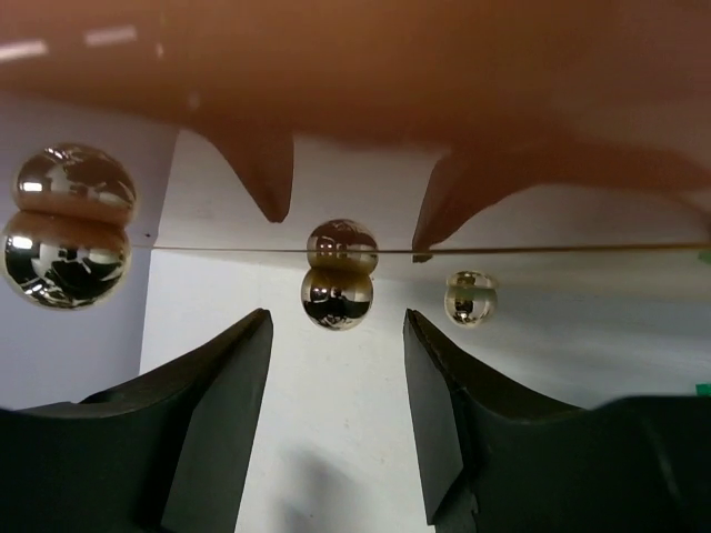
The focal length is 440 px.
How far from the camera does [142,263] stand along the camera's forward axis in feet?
2.488

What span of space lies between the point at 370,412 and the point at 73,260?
25.8 centimetres

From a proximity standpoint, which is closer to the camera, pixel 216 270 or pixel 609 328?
pixel 609 328

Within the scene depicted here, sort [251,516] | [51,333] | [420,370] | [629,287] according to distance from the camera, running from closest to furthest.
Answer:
[420,370]
[629,287]
[251,516]
[51,333]

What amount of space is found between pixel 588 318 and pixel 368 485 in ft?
0.632

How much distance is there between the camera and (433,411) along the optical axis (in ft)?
0.320

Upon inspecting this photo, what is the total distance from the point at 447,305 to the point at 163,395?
0.139 m

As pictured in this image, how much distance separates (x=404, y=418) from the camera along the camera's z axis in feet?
0.942

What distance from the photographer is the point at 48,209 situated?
0.082 metres

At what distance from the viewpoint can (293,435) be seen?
0.379m

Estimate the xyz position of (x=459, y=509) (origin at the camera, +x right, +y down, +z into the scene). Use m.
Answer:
(0.018, 0.041, 0.075)

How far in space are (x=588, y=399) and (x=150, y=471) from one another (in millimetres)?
202

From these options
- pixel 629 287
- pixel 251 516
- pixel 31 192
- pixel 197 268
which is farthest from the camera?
pixel 197 268

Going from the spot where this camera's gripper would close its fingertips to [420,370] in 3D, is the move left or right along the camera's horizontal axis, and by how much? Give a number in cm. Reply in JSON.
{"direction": "right", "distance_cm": 2.3}

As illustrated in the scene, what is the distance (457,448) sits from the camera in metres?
0.075

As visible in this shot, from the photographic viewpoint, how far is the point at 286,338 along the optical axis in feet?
1.319

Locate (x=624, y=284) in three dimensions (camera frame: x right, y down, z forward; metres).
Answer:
(0.121, 0.005, 0.193)

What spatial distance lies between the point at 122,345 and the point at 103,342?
30 mm

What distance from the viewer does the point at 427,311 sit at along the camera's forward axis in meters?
0.281

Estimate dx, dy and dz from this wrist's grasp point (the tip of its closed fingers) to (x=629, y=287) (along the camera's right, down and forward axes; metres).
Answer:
(0.129, -0.010, 0.043)

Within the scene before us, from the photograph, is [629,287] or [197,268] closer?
[629,287]

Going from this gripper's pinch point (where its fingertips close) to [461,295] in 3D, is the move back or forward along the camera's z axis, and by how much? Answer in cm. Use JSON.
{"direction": "forward", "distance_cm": 3.7}

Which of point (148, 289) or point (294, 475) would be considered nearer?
point (294, 475)

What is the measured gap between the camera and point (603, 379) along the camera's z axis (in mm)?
200

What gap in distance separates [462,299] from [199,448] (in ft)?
0.430

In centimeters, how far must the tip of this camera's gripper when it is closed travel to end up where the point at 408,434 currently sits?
16.7

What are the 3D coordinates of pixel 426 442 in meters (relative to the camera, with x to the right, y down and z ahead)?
(0.018, 0.042, 0.109)
